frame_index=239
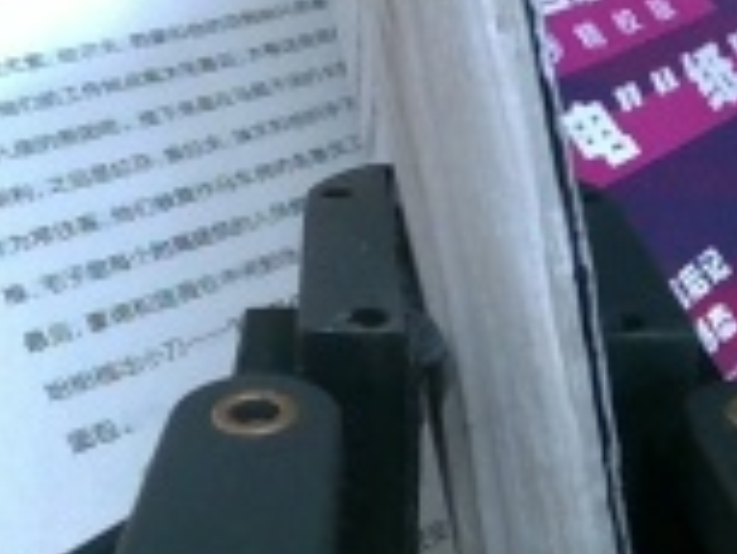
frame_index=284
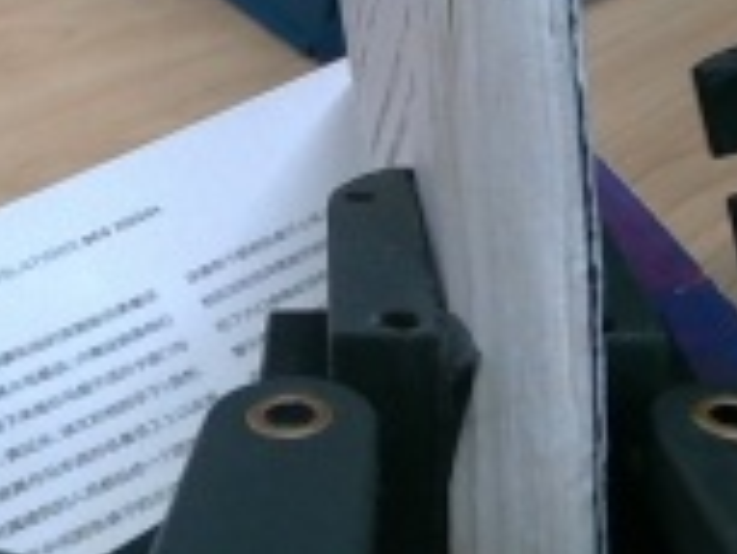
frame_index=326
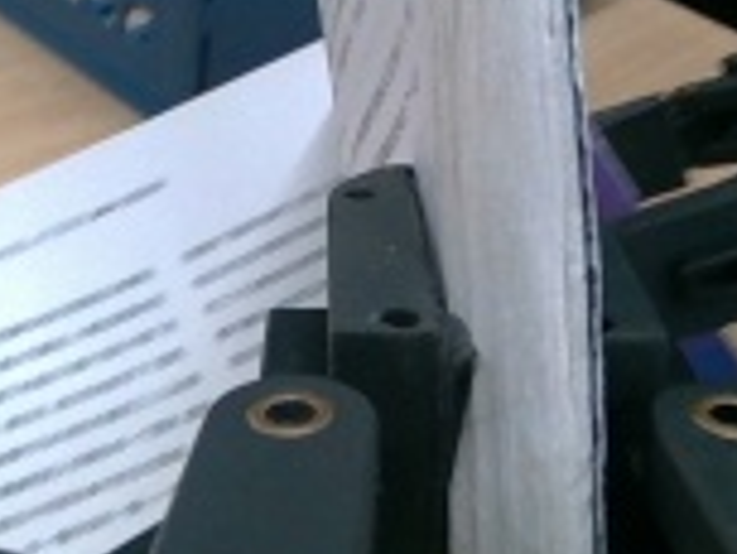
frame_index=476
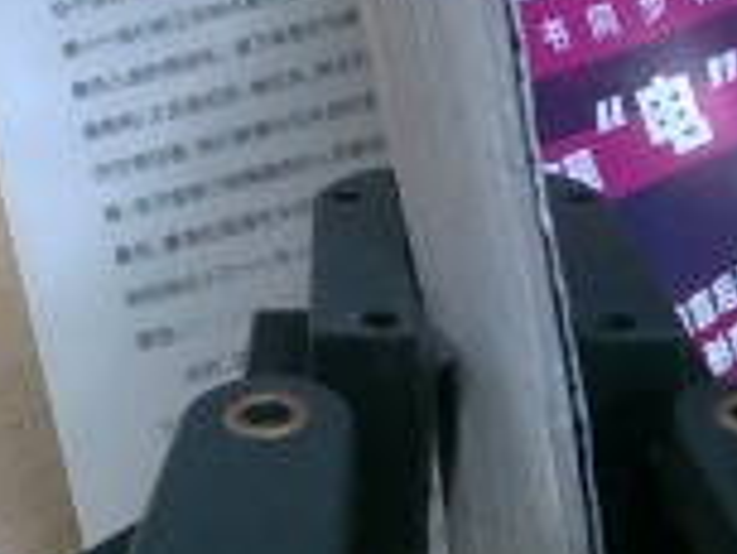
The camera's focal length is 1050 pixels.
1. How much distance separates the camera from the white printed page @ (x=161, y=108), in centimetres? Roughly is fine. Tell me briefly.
15 centimeters or so.
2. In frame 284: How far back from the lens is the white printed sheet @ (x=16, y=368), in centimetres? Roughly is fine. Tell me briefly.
Approximately 22 centimeters.
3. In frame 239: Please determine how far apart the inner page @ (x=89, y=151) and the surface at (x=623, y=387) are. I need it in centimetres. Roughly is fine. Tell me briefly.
About 9 centimeters.
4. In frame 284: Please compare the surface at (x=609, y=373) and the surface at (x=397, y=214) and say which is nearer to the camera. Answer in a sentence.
That's the surface at (x=609, y=373).
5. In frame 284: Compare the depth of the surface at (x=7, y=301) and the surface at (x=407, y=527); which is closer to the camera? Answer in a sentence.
Pretty sure it's the surface at (x=407, y=527).
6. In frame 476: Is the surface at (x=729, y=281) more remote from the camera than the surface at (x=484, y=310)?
yep
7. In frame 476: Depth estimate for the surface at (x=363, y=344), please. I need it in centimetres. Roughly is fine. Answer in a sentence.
That's 8 centimeters.
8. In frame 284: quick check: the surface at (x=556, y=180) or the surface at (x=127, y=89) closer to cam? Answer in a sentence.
Pretty sure it's the surface at (x=556, y=180).
